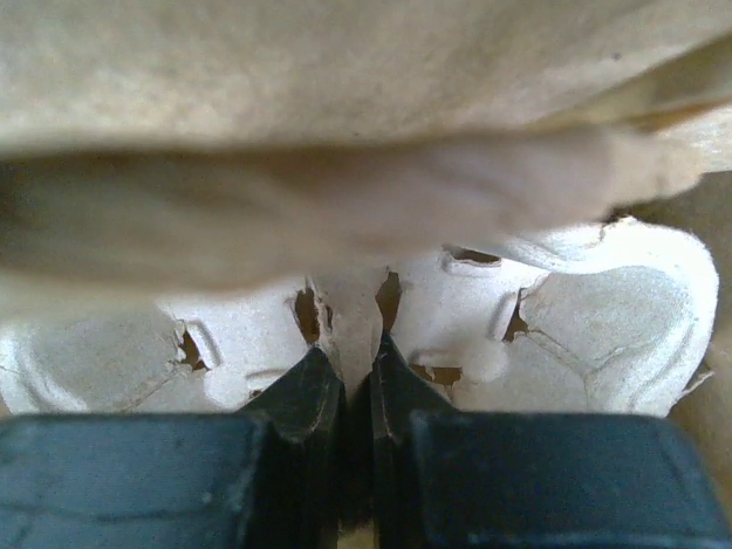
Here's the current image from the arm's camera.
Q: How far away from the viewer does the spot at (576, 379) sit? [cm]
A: 13.2 centimetres
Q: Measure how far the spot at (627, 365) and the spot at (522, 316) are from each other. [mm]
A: 31 millimetres
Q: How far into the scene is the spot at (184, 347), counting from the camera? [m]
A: 0.145 metres
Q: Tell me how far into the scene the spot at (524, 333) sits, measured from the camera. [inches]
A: 5.6 inches
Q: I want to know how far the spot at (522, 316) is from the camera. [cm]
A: 14.1 centimetres
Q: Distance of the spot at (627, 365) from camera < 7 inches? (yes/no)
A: yes
